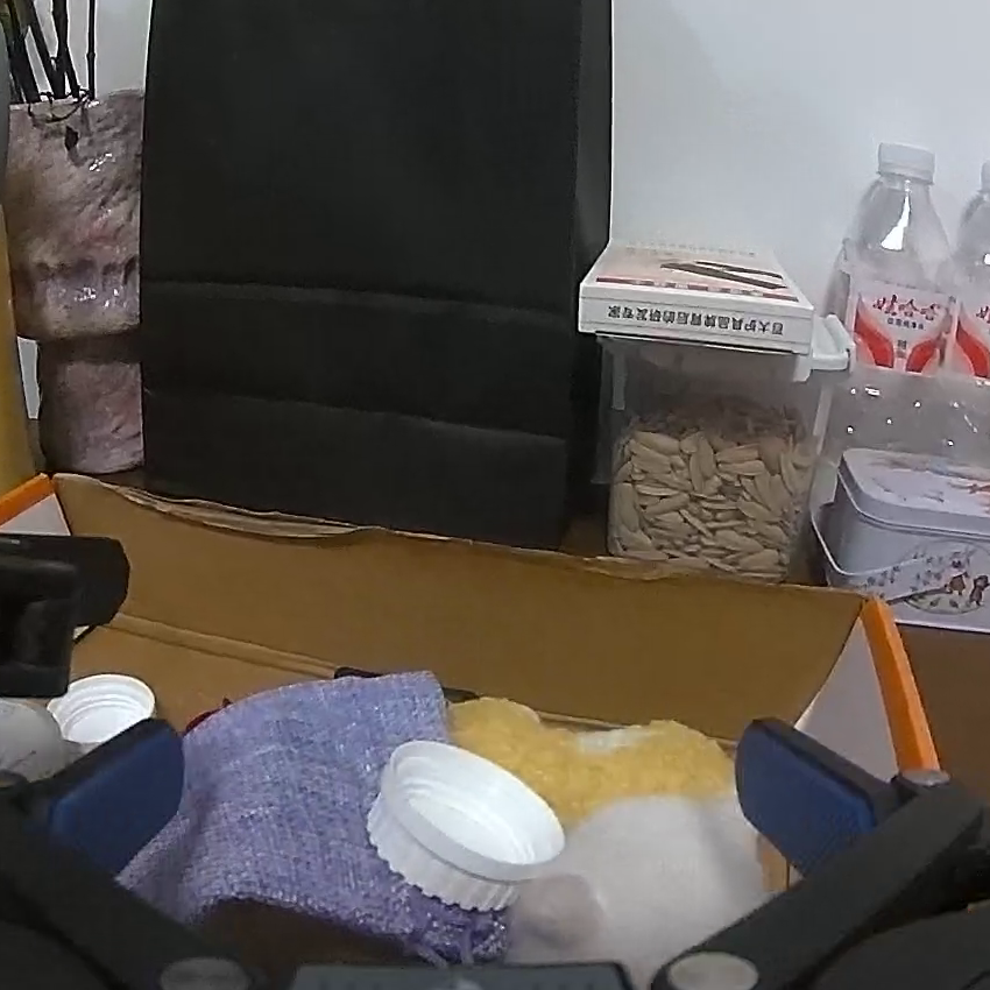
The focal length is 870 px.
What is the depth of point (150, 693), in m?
0.295
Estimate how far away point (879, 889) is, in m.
0.066
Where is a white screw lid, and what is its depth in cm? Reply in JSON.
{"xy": [914, 162], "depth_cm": 38.8}
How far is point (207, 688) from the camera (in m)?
0.325
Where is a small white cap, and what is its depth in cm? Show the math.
Pixel: (454, 825)
Edges: (380, 783), (537, 872)
Span in pixels = sqrt((537 - 380)^2 + (872 - 783)^2) = 180 px
Actual span ≈ 3.6 cm
Depth = focal length * actual span / span in pixels = 870 * 3.6 / 180 = 17.4 cm
